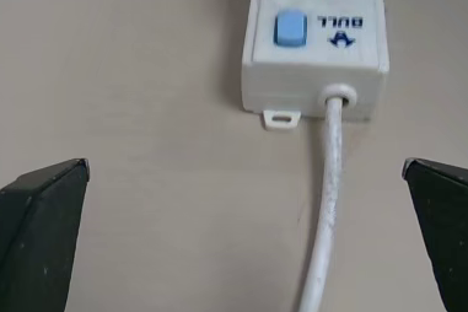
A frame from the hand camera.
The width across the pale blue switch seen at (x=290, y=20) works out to 1.2 cm.
